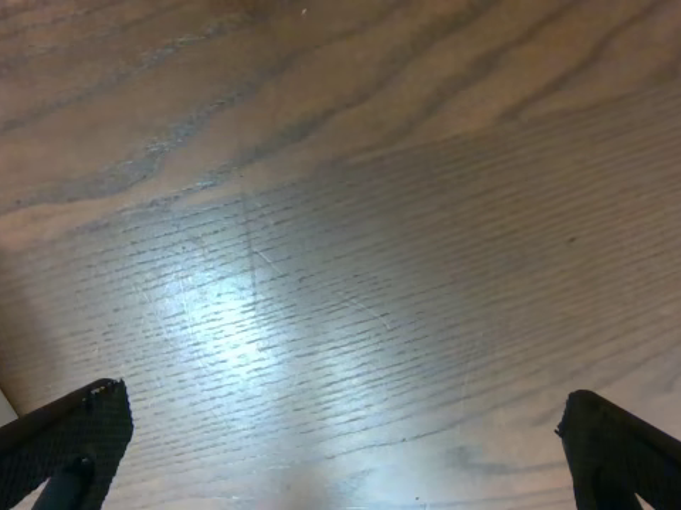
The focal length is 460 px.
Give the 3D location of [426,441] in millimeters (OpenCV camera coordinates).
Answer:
(50, 108, 267)

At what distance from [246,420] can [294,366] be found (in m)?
0.04

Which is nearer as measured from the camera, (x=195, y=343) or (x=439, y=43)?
(x=439, y=43)

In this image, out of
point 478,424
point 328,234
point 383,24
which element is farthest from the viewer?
point 478,424

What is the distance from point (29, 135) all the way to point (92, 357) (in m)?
0.11

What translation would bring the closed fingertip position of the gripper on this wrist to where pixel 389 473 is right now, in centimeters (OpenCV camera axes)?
(2.9, 9.7, 18.0)

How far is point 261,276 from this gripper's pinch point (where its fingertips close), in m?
0.13

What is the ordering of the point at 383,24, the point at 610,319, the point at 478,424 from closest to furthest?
the point at 383,24, the point at 610,319, the point at 478,424

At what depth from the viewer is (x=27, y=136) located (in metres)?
0.18

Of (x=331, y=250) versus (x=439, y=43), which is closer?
(x=439, y=43)

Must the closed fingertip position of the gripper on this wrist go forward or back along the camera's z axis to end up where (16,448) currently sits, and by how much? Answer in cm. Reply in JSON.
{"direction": "back", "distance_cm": 2.6}

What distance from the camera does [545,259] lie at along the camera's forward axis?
0.22 metres

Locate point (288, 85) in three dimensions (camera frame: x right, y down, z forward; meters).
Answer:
(-0.021, -0.067, 0.182)

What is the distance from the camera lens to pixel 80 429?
3.20 inches

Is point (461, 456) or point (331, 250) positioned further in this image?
point (461, 456)

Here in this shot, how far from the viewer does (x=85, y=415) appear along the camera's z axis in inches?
3.29

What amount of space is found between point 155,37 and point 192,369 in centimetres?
15.2

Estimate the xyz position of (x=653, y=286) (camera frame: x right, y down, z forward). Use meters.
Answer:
(0.161, 0.017, 0.235)

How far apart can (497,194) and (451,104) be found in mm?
47

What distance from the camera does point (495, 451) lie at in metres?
0.28

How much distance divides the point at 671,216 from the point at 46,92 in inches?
11.01

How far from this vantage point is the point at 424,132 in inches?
7.63

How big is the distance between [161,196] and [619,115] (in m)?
0.20

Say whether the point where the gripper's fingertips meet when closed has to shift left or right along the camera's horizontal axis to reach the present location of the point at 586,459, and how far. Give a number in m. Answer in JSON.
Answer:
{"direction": "right", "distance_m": 0.046}

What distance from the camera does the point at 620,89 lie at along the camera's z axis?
0.19 m

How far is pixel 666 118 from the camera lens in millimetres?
200

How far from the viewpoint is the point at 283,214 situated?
0.669 ft
